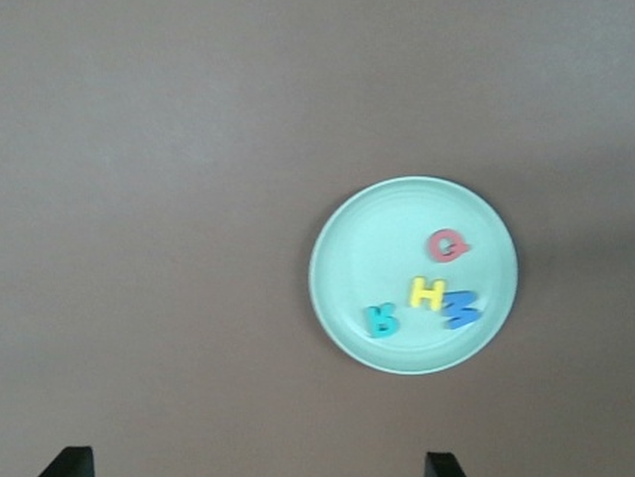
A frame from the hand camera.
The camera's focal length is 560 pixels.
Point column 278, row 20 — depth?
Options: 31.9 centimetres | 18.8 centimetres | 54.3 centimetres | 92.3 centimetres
54.3 centimetres
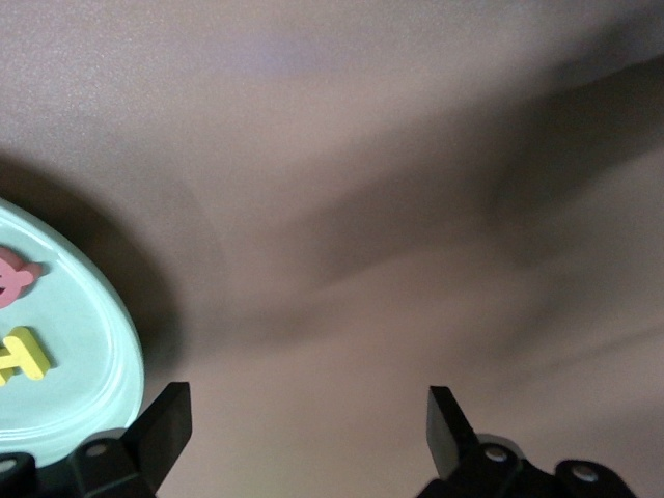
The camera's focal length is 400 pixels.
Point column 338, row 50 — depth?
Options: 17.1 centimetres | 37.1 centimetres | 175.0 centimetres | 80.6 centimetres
17.1 centimetres
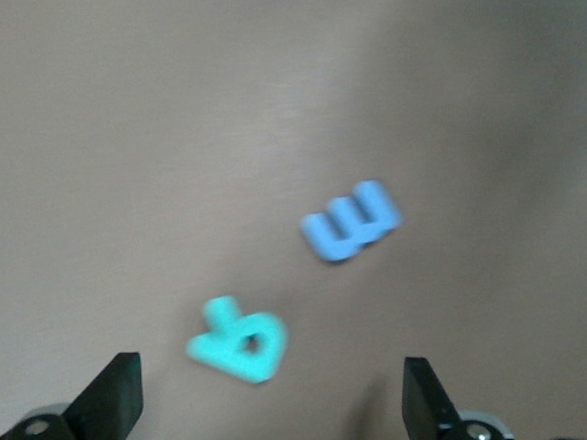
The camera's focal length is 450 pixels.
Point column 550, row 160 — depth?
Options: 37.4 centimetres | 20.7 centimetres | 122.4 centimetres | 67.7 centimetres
20.7 centimetres
